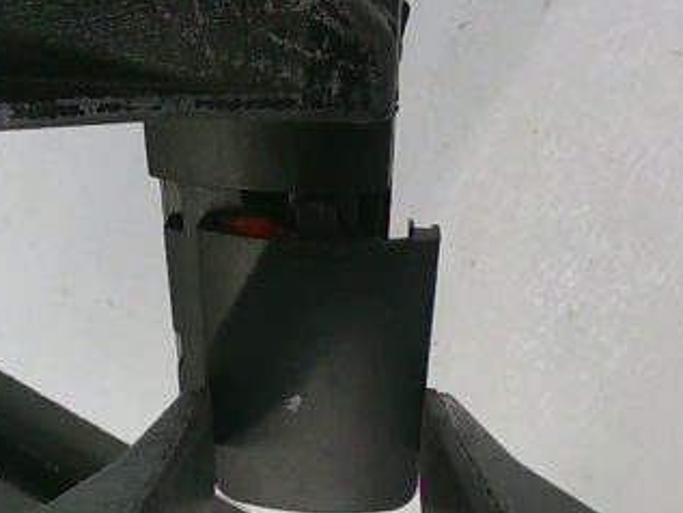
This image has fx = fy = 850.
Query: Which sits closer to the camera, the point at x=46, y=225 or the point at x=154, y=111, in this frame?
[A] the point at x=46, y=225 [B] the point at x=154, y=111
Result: B
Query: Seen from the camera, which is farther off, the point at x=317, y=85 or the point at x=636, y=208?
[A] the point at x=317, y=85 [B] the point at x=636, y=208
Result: B
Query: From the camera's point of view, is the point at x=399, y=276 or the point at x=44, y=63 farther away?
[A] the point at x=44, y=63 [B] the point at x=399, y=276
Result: B
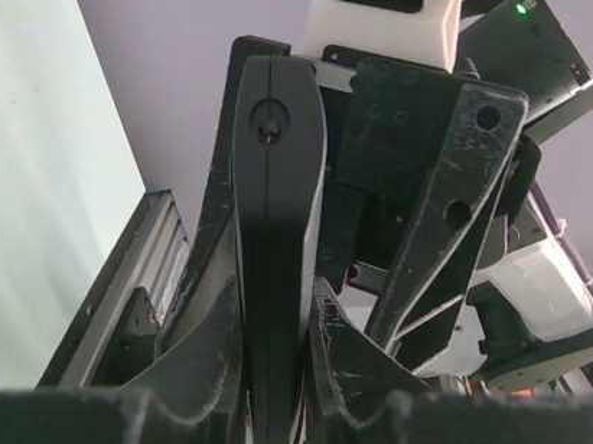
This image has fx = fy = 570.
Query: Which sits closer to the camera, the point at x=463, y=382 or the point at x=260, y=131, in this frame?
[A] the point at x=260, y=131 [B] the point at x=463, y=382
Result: A
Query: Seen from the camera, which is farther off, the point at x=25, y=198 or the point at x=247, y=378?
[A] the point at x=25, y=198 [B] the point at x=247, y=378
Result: A
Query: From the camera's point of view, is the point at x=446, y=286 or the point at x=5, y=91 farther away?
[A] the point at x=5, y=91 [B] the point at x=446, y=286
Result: A
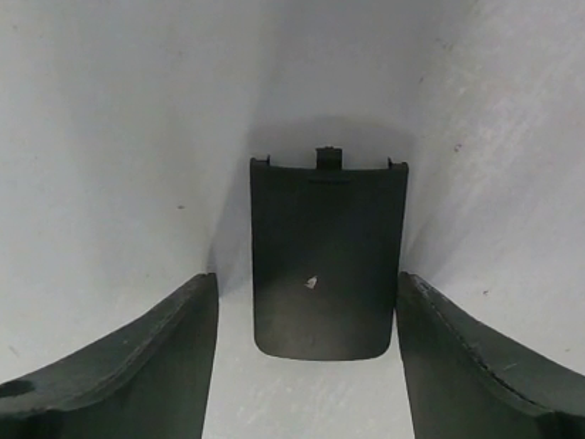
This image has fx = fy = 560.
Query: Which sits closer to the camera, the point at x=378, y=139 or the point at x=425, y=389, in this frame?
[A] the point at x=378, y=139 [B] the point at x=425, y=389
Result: B
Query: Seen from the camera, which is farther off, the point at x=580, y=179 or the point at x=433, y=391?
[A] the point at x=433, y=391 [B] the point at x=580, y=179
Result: B
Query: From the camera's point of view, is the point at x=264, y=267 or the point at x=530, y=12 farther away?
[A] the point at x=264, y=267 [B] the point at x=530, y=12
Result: A
